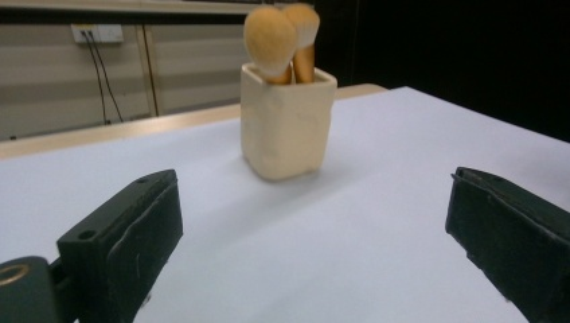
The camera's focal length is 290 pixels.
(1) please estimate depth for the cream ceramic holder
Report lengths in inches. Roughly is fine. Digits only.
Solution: 11
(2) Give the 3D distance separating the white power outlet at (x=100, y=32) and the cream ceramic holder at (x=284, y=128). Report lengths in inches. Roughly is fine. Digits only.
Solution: 49
